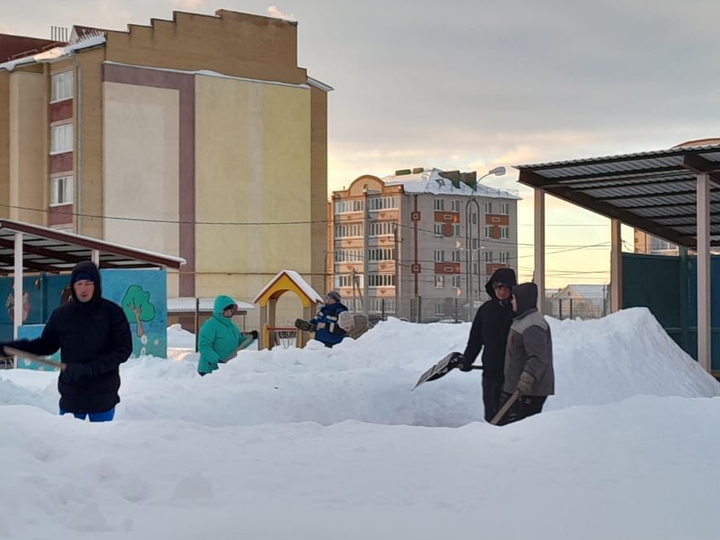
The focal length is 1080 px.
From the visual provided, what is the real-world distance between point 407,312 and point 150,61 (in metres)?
18.7

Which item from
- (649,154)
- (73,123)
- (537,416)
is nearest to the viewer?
(537,416)

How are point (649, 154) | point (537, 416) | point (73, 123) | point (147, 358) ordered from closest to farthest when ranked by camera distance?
1. point (537, 416)
2. point (649, 154)
3. point (147, 358)
4. point (73, 123)

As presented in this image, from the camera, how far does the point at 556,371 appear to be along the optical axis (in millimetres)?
15221

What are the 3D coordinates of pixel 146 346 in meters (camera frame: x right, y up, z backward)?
(-4.25, -1.53, -21.38)

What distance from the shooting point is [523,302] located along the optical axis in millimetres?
9155

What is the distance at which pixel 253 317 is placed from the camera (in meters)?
44.9

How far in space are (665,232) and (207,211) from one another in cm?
2715

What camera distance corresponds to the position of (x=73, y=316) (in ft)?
24.1

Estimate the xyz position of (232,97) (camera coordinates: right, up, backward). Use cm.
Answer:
(-545, 737, -4569)

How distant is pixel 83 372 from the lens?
731 cm

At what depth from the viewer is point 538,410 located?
921cm

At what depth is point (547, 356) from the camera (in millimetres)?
9034

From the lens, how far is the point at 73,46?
43000mm

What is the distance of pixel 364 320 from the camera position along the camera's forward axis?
27899 millimetres

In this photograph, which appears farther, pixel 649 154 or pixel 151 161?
pixel 151 161

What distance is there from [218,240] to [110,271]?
2317cm

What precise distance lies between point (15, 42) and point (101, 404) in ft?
148

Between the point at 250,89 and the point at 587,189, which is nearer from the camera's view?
the point at 587,189

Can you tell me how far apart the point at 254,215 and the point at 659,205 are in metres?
28.3

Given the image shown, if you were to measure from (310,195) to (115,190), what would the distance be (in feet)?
29.7

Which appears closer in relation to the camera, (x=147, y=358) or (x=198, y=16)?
(x=147, y=358)

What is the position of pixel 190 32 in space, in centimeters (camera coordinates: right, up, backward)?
(-712, 1001, -4497)
